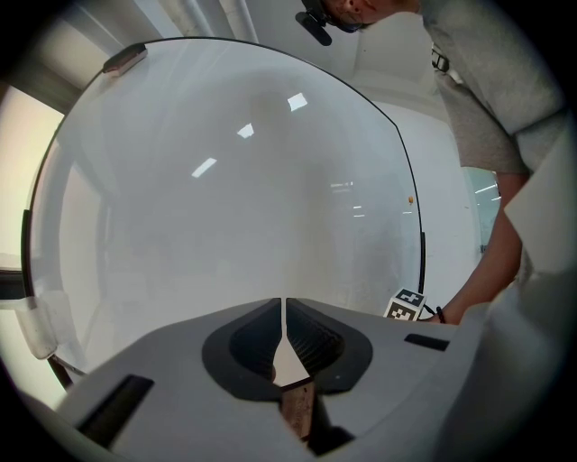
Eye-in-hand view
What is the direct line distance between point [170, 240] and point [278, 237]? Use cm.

13.9 cm.

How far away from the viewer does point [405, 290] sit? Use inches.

9.1 in.

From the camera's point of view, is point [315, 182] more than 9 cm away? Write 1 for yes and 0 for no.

1

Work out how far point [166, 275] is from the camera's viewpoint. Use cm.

12.7 cm.

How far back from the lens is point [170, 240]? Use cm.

13.4 cm.

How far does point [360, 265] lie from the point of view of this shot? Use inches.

10.1 in.

